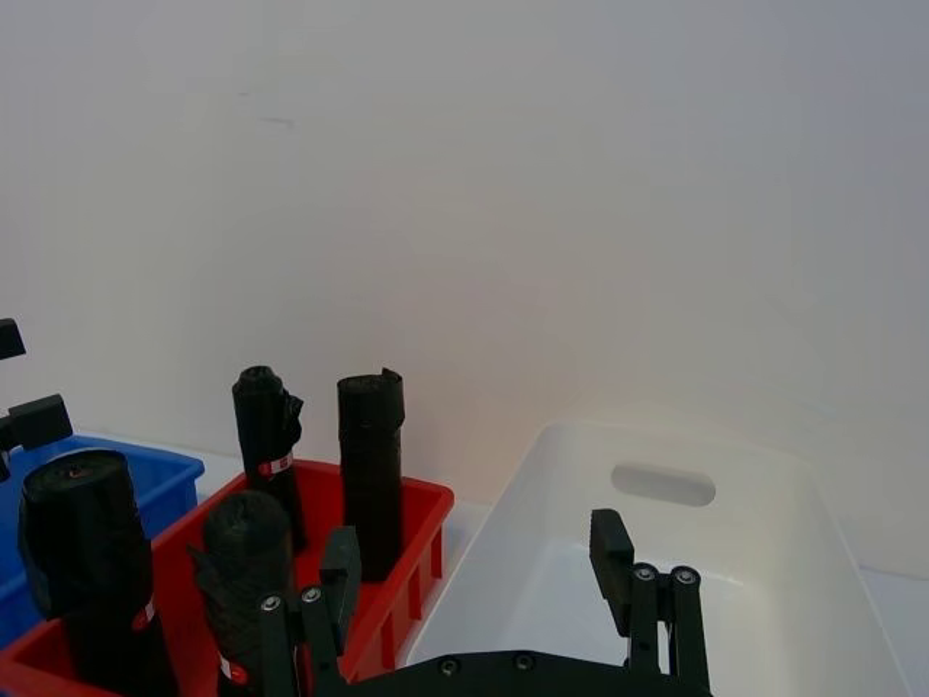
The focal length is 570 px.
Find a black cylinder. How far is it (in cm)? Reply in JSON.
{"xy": [372, 414], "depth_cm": 40.1}
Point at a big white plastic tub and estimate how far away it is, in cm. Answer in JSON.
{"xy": [733, 511], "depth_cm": 44.1}
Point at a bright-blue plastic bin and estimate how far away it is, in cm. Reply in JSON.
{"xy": [163, 475], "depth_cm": 49.1}
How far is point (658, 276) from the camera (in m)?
0.443
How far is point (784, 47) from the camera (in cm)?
37.1
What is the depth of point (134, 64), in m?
0.523
